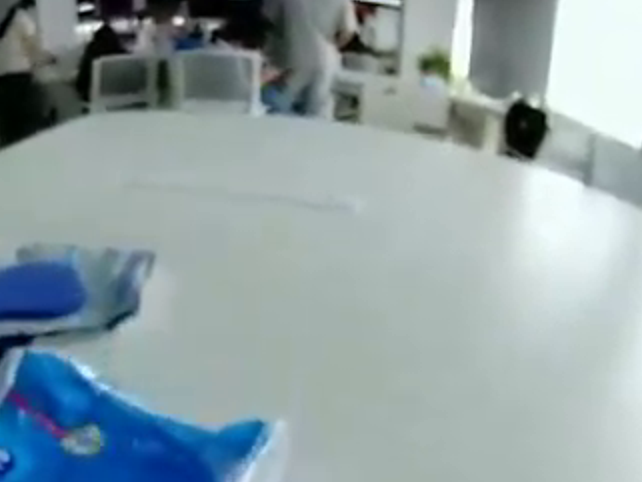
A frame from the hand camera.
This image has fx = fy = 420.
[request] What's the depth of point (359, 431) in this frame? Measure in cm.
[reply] 22.0
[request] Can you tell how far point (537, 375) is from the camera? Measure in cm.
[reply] 28.8
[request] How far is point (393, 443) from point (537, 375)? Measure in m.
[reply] 0.148
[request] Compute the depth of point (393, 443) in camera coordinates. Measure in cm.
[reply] 21.5
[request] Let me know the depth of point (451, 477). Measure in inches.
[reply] 7.8
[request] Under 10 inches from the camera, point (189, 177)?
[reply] No
